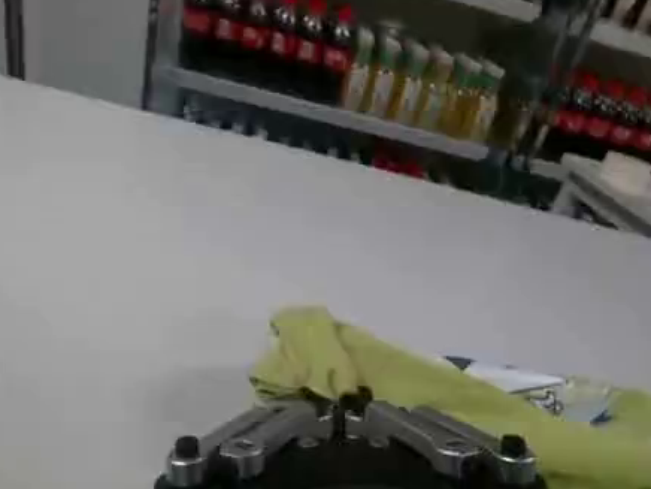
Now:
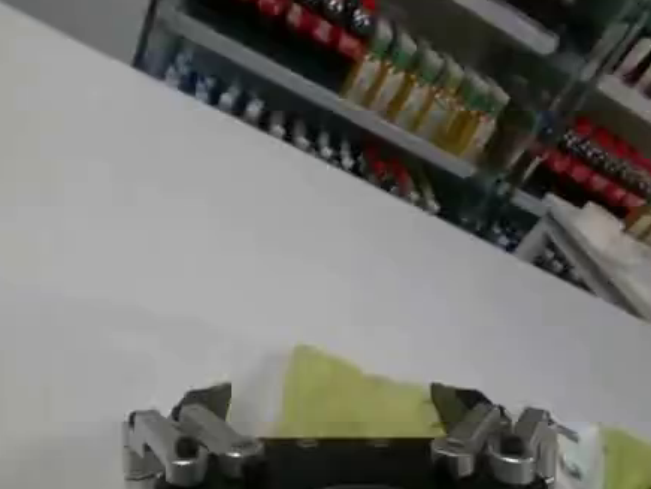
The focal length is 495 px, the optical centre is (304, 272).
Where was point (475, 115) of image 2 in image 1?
[475, 96]
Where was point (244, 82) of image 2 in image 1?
[247, 119]
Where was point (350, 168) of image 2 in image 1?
hidden
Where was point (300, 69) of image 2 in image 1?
[294, 91]
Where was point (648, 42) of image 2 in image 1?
out of view
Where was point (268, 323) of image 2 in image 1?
[229, 270]
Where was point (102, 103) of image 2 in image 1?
[83, 132]
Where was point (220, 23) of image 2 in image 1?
[212, 67]
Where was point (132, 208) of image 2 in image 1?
[103, 200]
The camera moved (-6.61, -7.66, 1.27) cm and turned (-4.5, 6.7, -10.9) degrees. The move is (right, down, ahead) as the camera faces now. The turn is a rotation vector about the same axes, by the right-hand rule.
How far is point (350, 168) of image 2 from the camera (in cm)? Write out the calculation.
Same point in image 1: hidden, so can't triangulate
Estimated depth: about 138.4 cm
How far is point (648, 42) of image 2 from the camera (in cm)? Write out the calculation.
Same point in image 1: out of view, so can't triangulate
Estimated depth: about 125.1 cm
